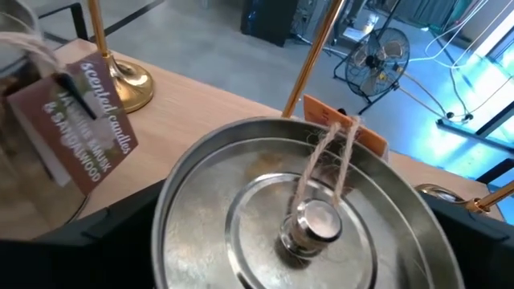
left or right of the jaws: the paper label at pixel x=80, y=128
left
